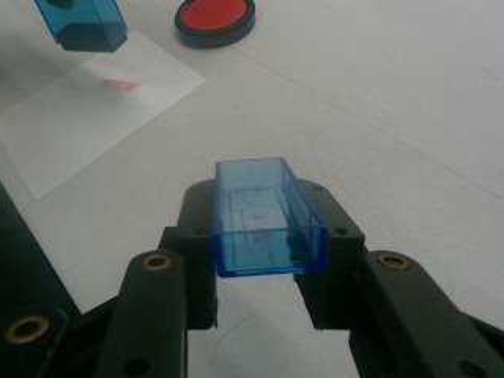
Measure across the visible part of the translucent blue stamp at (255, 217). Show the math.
True size ≈ 2.5 cm
Opposite edges: (215, 219), (320, 214)
Size in pixels = √((320 - 215)² + (219 - 214)²) = 105 px
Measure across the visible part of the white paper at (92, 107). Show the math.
True size ≈ 14.7 cm
Opposite edges: (12, 161), (171, 55)
Size in pixels = √((171 - 12)² + (161 - 55)²) = 191 px
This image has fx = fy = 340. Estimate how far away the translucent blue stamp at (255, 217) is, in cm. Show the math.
Distance from the camera = focal length × true size / size in pixels = 340 × 2.5 / 105 = 8.1 cm
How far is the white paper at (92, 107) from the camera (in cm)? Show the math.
Distance from the camera = focal length × true size / size in pixels = 340 × 14.7 / 191 = 26.2 cm
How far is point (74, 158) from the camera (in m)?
0.240
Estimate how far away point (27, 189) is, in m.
0.232
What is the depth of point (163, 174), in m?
0.220
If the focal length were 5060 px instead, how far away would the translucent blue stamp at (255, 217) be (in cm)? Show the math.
Distance from the camera = focal length × true size / size in pixels = 5060 × 2.5 / 105 = 120.5 cm
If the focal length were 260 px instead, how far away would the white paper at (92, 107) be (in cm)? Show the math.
Distance from the camera = focal length × true size / size in pixels = 260 × 14.7 / 191 = 20.0 cm
